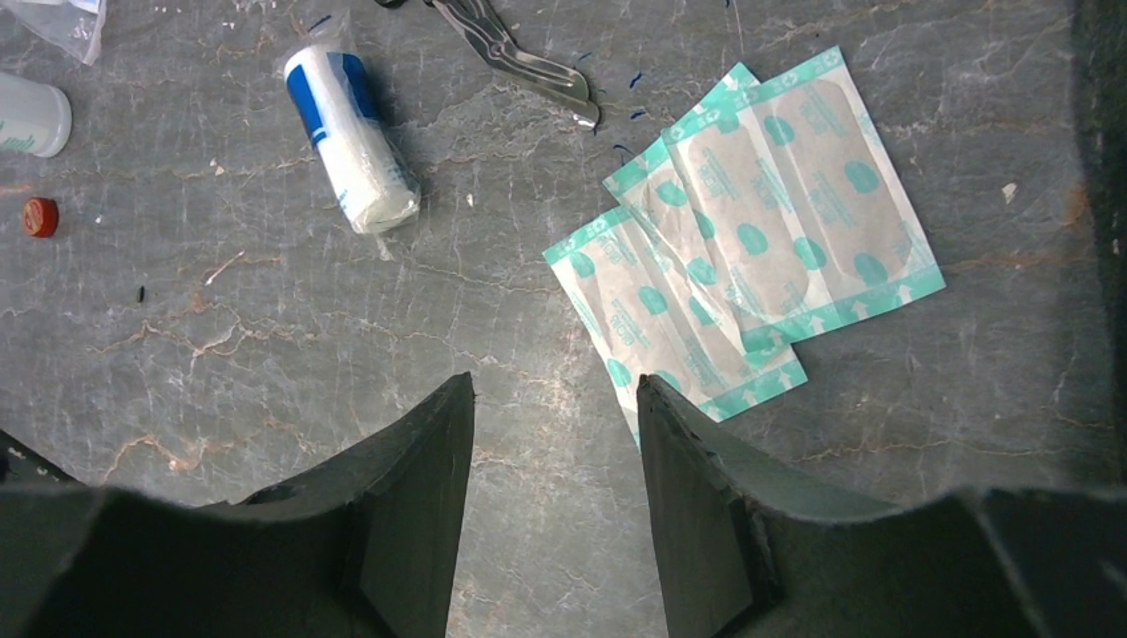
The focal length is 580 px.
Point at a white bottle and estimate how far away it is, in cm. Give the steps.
Pixel: (33, 103)
Opposite edges: (35, 83), (35, 154)
Apparent size = 154 - 83 = 71 px
Real size ≈ 4.3 cm
Depth = focal length * real size / apparent size = 580 * 4.3 / 71 = 35.1 cm
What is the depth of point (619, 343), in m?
0.218
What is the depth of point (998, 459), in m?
0.172
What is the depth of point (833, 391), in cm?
19.1
